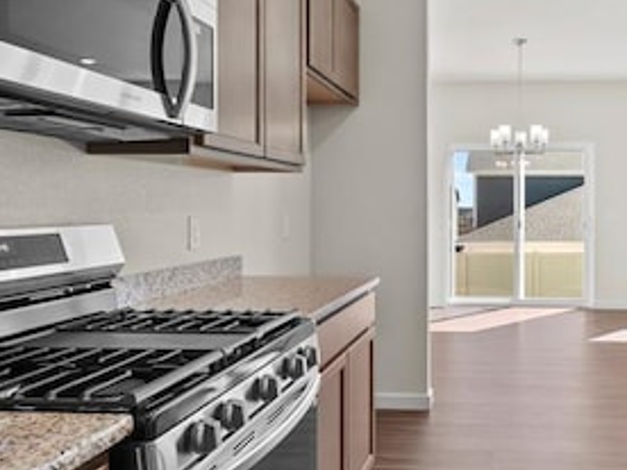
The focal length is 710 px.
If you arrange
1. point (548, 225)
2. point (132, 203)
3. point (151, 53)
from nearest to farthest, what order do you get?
point (151, 53) < point (132, 203) < point (548, 225)

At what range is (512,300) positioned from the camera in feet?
27.6

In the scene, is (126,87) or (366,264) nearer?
(126,87)

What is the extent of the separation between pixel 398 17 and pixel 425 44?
223 mm

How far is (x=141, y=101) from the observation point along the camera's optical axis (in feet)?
5.48

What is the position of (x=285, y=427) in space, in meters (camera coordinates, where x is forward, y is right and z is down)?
(1.61, -0.05, 0.42)

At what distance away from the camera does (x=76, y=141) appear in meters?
2.20

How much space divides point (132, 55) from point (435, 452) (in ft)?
8.03

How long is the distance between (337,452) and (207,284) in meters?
0.91

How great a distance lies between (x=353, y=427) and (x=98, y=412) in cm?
165

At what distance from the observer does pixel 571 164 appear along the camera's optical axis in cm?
826

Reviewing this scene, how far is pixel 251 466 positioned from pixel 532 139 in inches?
234

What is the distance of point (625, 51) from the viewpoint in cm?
639

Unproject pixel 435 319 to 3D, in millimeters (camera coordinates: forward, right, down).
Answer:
(7593, 1335, 910)

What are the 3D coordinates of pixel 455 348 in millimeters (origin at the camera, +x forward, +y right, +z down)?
(5924, 1218, 966)

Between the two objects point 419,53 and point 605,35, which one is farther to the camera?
point 605,35

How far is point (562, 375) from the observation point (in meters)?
4.82

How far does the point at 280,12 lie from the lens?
2737 mm

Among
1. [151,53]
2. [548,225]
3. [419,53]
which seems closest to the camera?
[151,53]

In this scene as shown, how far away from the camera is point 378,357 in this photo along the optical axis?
4174mm

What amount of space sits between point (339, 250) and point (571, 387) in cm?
181

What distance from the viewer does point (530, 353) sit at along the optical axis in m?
5.64

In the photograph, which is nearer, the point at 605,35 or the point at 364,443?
the point at 364,443
